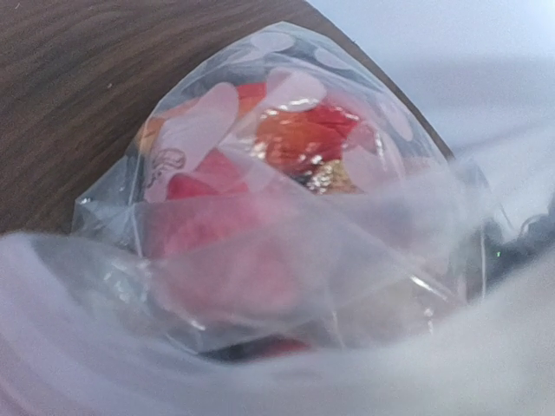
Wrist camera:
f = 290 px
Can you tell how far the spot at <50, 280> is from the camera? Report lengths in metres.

0.090 m.

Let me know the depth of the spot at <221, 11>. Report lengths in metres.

0.224 m.

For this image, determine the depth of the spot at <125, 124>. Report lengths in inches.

5.3 in.

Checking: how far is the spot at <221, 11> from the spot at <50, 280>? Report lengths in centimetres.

25.9 cm.

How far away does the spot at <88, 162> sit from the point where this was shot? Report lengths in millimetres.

118 mm.

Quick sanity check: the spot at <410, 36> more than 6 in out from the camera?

Yes.

